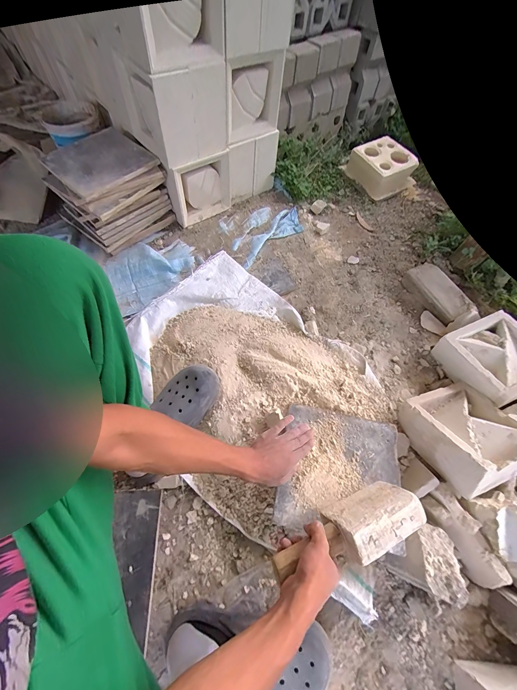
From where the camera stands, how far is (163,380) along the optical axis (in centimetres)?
70.7

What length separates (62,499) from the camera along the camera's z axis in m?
0.30

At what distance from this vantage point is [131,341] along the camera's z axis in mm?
748

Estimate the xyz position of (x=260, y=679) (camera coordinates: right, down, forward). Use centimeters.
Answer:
(0.2, 33.9, 28.6)

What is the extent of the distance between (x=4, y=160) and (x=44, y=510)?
1129 millimetres

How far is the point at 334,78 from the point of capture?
1.03 m

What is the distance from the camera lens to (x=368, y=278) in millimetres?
927

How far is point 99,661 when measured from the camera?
28.1 cm

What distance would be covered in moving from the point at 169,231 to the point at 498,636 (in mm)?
1255

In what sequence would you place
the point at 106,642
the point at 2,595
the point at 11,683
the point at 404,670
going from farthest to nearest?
1. the point at 404,670
2. the point at 106,642
3. the point at 2,595
4. the point at 11,683

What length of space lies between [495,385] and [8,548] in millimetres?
862

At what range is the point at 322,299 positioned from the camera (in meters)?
0.89

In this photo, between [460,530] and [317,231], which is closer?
[460,530]

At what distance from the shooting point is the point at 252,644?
1.017ft

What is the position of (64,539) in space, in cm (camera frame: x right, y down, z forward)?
(-20.5, 20.5, 29.7)

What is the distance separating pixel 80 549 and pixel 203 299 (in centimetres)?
63.0

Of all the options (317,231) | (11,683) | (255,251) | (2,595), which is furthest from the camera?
(317,231)

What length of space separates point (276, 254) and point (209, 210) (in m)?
0.29

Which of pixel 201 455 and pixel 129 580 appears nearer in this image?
pixel 201 455

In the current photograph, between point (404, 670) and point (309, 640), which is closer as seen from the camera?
point (309, 640)

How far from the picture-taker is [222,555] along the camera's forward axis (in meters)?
0.56

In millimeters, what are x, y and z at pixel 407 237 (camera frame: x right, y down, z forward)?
(546, -394, 1037)

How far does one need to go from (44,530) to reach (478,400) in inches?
32.40
